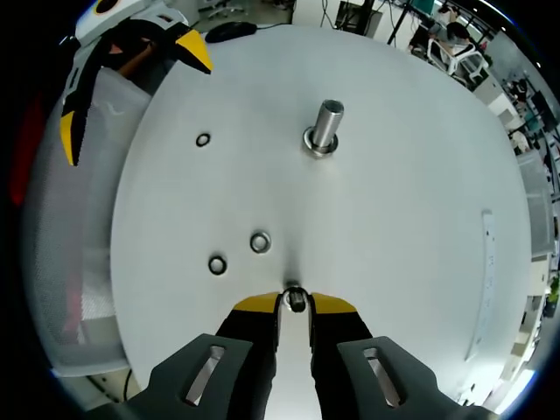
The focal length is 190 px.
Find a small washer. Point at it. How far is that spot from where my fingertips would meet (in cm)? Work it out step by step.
Where the fingertips would meet: pixel (291, 299), depth ≈ 12.5 cm
Small washer: pixel (259, 242), depth ≈ 16.7 cm
Ahead = object depth - fingertip depth = 16.7 - 12.5 = 4.2 cm
Right of the fingertips ≈ -2.9 cm
Down from the fingertips ≈ -3.6 cm
Total distance = sqrt(ahead^2 + right^2 + down^2) = sqrt(4.2^2 + (-2.9)^2 + (-3.6)^2) = 6.2 cm
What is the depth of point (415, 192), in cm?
18.4
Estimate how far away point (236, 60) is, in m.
0.223
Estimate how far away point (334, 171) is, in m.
0.184
